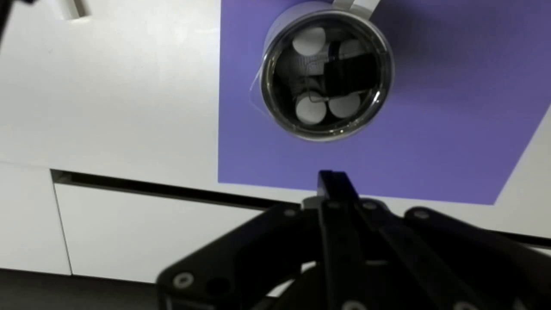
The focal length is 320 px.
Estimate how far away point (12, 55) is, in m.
0.289
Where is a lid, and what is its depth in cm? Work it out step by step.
Pixel: (292, 70)
Opposite edges: (269, 111), (384, 37)
Span in pixels = √((384 − 269)² + (111 − 37)²) = 137 px
Real span ≈ 8.4 cm
Distance from the camera = focal length × real span / span in pixels = 320 × 8.4 / 137 = 19.6 cm
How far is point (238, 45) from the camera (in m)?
0.285
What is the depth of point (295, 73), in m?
0.210
